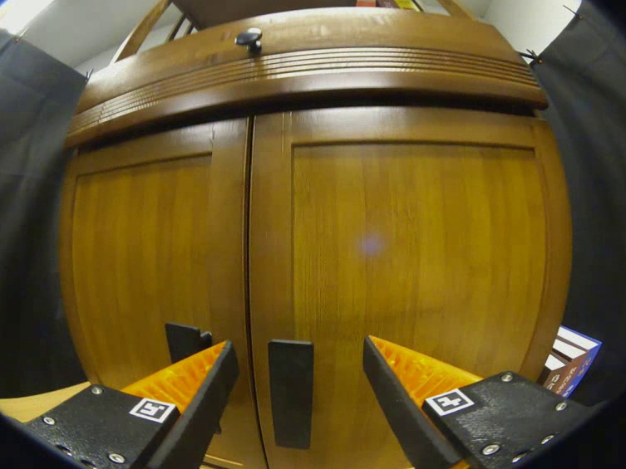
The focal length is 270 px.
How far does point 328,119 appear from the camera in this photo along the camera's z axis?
207 mm

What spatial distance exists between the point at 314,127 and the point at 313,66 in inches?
2.86

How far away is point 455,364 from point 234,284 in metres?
0.21

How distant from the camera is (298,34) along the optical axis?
0.20 meters

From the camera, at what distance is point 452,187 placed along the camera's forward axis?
189mm

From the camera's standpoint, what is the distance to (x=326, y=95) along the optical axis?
207 millimetres

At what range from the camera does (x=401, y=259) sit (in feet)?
0.64

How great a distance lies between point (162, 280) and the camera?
0.23m

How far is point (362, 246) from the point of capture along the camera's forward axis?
7.83 inches

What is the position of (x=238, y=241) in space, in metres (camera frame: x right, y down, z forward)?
(-0.063, 0.008, 0.218)

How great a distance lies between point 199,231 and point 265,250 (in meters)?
0.07

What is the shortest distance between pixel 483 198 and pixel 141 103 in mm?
359

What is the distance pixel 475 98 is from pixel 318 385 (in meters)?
0.33

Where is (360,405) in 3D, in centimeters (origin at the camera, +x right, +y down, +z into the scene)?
(4.7, 17.7, 19.3)

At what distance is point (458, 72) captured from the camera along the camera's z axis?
18.1cm

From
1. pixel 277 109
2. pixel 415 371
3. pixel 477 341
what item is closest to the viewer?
pixel 415 371

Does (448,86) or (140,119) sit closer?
(448,86)

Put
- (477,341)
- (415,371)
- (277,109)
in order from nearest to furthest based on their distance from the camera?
(415,371)
(477,341)
(277,109)

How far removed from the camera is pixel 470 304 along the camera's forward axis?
0.597 ft

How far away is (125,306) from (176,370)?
7.60 inches

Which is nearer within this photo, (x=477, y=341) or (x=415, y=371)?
(x=415, y=371)

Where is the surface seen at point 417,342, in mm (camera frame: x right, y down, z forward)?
(86, 100, 188)
